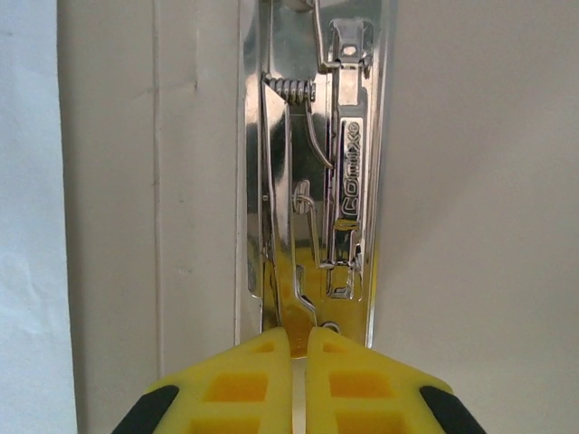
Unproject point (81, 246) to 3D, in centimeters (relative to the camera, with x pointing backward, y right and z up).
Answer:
(-8.5, -5.1, -0.7)

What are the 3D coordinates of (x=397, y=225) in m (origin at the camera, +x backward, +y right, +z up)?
(-0.091, 0.026, -0.002)

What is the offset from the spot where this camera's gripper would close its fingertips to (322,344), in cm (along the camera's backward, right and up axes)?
(1.3, 0.5, 0.6)

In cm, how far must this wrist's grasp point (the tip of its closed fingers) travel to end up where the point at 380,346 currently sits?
2.2

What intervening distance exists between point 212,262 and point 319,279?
27 mm

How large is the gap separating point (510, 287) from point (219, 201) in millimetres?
80

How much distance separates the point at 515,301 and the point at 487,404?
31 mm

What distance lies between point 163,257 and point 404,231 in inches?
2.40

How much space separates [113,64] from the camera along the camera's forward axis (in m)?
0.08

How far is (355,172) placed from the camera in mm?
84

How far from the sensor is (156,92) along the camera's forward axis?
3.25 inches

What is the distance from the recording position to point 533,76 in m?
0.09

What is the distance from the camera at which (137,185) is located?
85 millimetres

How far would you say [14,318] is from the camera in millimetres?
85

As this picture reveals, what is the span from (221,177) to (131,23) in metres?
0.04

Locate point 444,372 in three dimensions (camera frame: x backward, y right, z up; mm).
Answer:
(-97, 41, -42)

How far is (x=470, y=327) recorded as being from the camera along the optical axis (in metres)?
0.10

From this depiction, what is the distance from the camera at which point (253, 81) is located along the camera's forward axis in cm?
8.0

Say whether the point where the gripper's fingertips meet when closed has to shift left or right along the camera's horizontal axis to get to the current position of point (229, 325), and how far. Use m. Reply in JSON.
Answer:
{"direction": "left", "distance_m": 0.018}

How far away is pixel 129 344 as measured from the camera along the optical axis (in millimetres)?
89

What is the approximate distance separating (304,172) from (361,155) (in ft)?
0.05
